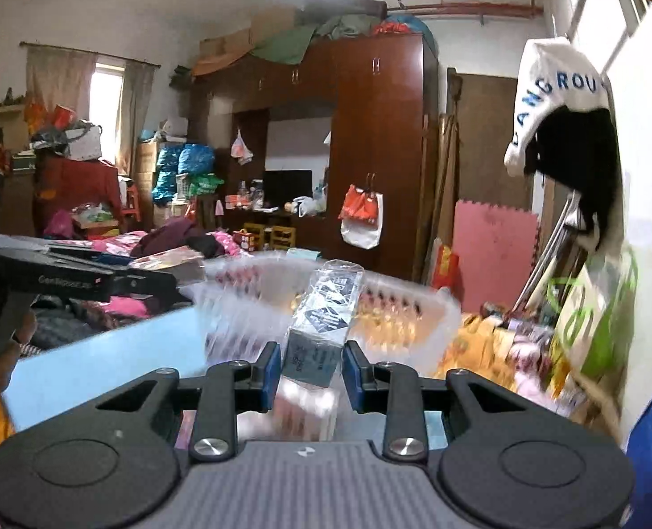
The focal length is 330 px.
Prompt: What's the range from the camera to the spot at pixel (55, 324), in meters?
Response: 0.719 m

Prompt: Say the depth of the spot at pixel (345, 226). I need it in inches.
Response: 104.4 in

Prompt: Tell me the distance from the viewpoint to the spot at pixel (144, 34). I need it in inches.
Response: 114.1 in

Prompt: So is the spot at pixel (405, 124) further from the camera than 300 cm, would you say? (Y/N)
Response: N

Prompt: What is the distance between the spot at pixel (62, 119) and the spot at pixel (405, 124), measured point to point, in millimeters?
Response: 3153 mm

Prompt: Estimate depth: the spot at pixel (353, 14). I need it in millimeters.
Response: 2403 mm

